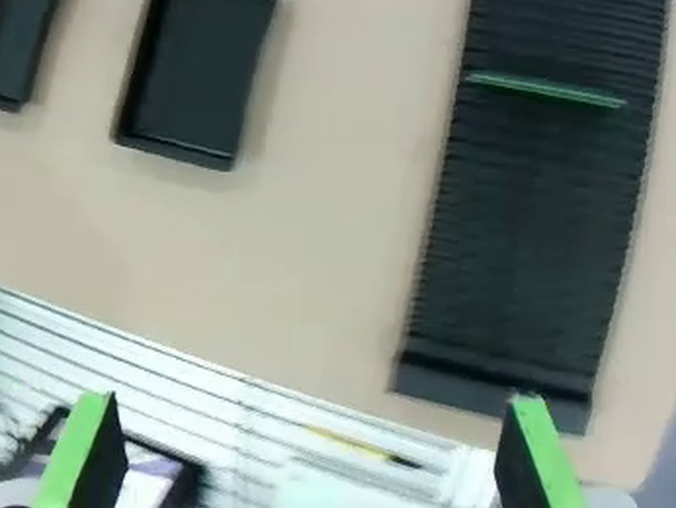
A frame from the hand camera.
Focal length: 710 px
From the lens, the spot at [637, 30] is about 0.551 meters away.
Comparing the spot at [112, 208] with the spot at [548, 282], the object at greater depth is the spot at [112, 208].
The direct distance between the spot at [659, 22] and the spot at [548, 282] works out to 0.250 meters.
